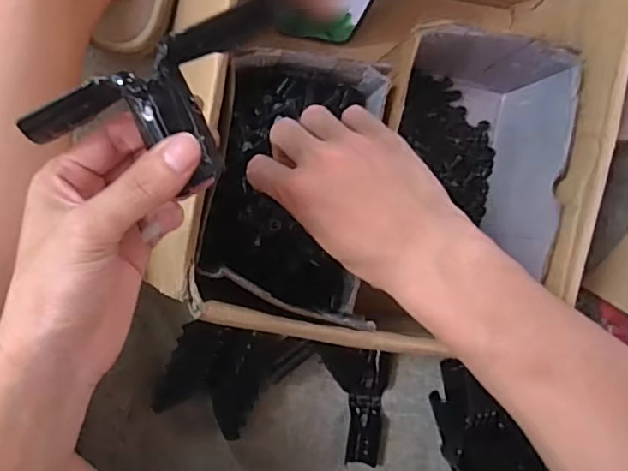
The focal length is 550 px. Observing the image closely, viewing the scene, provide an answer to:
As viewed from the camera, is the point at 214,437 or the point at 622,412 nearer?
the point at 622,412

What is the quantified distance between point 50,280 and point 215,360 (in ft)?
0.92

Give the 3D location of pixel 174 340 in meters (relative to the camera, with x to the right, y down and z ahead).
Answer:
(-0.134, 0.100, 0.511)

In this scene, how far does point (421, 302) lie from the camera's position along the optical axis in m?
0.33

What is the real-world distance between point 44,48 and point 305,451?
438 mm

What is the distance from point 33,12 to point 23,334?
25.9 cm

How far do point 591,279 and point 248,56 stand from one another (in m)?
0.45

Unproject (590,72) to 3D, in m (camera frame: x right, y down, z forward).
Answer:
(0.209, -0.127, 0.494)

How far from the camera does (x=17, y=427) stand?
0.762ft

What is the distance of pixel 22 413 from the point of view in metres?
0.23

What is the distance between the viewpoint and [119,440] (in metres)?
0.50

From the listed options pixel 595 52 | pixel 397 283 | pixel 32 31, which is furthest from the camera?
pixel 595 52

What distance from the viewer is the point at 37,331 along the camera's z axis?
227 mm

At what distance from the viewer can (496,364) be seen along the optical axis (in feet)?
1.01

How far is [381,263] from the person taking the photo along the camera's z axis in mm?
330

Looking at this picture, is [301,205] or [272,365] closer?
[301,205]

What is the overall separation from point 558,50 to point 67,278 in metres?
0.42

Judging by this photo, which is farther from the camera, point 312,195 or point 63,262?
point 312,195

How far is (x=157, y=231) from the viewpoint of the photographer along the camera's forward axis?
0.27 meters

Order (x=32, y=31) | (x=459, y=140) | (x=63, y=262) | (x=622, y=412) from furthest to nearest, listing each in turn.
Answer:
(x=459, y=140), (x=32, y=31), (x=622, y=412), (x=63, y=262)

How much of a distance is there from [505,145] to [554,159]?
8.2 cm

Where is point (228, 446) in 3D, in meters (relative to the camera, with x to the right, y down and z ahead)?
(-0.086, 0.208, 0.532)

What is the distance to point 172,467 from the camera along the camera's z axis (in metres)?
0.51
